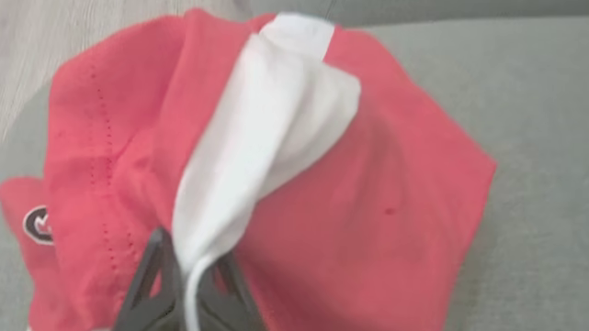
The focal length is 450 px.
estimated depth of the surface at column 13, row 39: 0.827 m
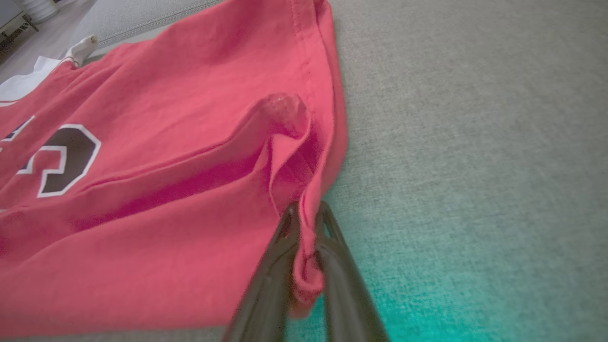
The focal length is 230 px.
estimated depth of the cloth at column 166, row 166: 0.116 m
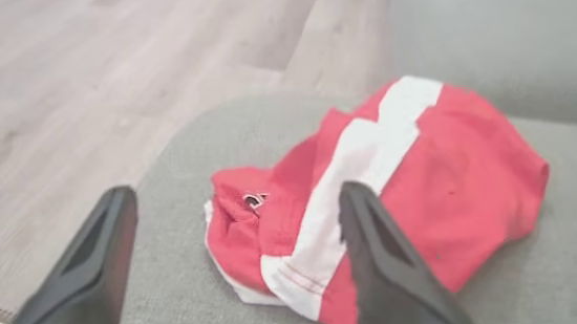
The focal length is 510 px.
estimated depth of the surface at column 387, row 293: 0.081 m
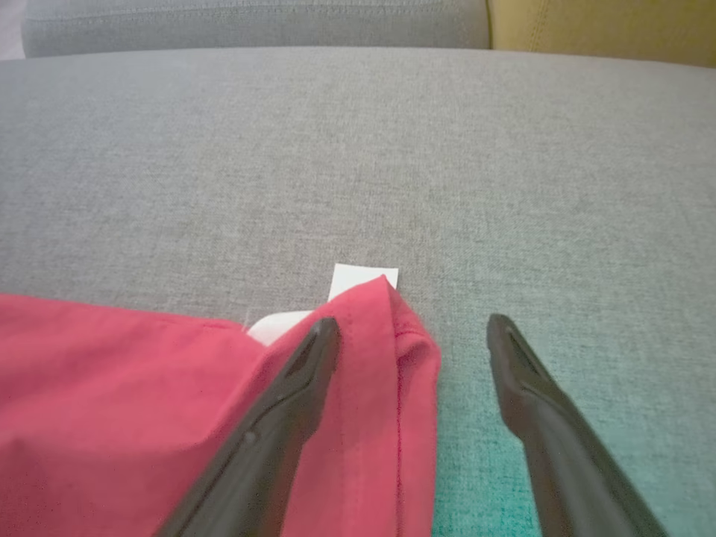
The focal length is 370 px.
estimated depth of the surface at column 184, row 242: 0.164 m
